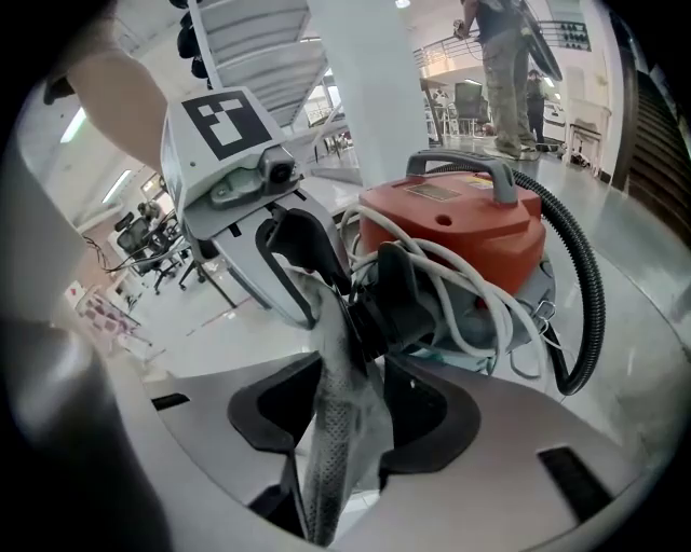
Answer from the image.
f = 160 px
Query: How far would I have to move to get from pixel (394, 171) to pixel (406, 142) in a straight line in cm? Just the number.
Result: 12.8
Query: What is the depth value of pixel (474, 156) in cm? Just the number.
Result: 11.9
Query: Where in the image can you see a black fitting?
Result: (394, 303)
